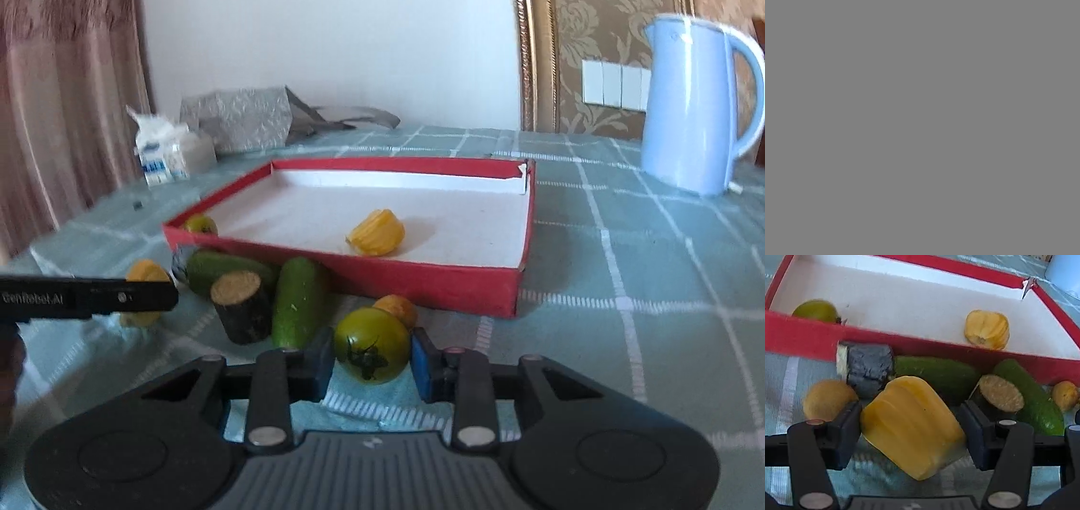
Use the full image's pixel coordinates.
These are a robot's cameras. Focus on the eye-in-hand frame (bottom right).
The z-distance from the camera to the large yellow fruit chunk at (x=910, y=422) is 13.2 centimetres.
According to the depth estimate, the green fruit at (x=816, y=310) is 20.7 centimetres from the camera.
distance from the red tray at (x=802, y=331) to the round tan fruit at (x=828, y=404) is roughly 6.3 centimetres
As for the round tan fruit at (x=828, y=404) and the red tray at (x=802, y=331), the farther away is the red tray.
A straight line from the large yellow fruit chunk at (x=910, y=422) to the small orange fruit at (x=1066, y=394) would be 17.3 centimetres long.
